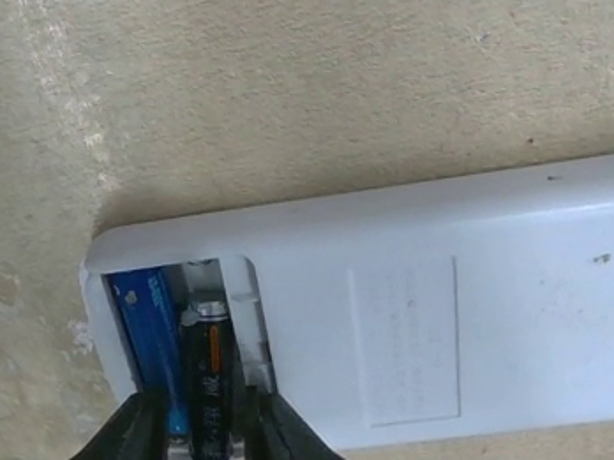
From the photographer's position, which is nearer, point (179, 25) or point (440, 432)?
point (179, 25)

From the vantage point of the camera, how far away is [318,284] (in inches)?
5.41

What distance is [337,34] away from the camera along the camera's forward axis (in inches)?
5.23

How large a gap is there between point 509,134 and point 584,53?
0.060ft

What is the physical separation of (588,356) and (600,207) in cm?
3.1

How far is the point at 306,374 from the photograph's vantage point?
0.147 m

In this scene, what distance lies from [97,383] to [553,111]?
109mm

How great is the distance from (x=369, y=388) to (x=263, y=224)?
39 mm

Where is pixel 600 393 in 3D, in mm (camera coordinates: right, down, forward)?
(55, 31, 152)

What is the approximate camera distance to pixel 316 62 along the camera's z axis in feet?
0.443

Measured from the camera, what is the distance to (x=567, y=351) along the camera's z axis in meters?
0.146

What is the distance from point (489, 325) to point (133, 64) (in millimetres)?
79

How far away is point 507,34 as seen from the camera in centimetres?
13.5

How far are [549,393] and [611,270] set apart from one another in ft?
0.093

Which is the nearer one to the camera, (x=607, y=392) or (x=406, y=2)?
(x=406, y=2)

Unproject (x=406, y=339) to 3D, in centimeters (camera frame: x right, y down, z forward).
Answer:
(1.8, 2.0, 14.4)

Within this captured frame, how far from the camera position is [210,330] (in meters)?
0.145

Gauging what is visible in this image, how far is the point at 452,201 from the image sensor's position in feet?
0.442

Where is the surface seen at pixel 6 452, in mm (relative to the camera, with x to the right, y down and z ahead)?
(-73, 54, 177)

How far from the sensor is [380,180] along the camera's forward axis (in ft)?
0.483
